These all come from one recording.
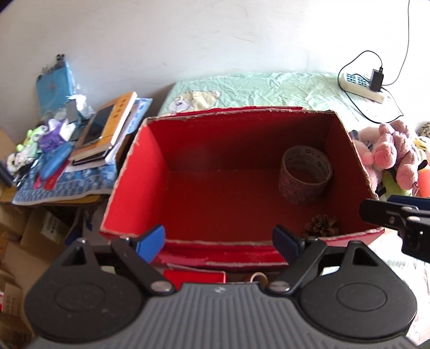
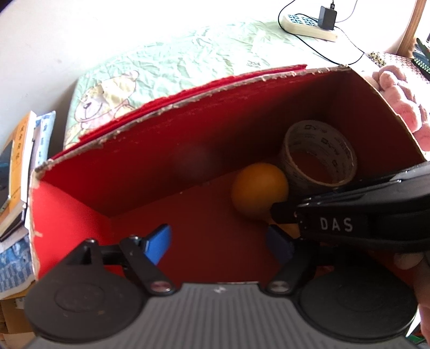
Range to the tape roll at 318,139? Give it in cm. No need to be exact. 22
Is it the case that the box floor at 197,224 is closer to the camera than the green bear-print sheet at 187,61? Yep.
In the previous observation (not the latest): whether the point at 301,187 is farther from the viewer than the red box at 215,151 Nope.
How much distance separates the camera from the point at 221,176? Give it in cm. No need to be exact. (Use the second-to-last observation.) 37
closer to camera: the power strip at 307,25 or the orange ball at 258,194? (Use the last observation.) orange ball
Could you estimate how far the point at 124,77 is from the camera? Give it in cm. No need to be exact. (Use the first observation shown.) 65
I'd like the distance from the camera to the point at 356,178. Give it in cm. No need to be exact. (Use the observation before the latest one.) 20
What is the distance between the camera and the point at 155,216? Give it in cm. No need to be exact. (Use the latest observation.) 22
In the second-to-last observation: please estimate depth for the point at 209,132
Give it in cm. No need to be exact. 30
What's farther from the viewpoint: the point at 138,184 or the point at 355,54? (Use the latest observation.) point at 355,54
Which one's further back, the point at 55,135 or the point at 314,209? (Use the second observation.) point at 55,135
